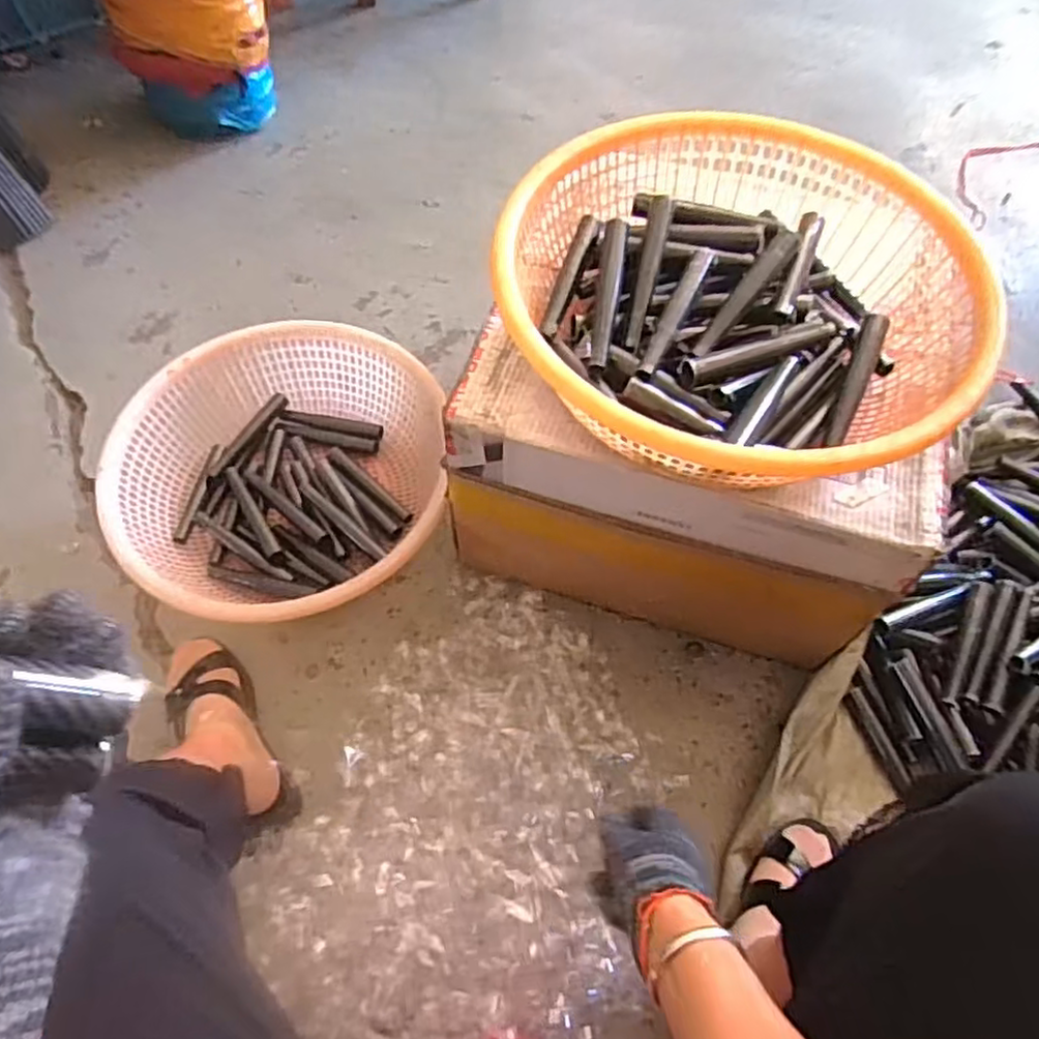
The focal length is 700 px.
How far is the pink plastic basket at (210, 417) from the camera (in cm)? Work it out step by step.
Edge pixels: (94, 477), (447, 475)
Physical span ≈ 44.7 cm
Span in pixels = √((447 - 94)² + (477 - 475)²) = 353 px
Distance = focal length · physical span / span in pixels = 700 · 44.7 / 353 = 88.6 cm
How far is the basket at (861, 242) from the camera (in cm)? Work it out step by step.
Edge pixels: (490, 291), (1005, 291)
Physical span ≈ 45.2 cm
Span in pixels = 1005 - 490 = 515 px
Distance = focal length · physical span / span in pixels = 700 · 45.2 / 515 = 61.4 cm
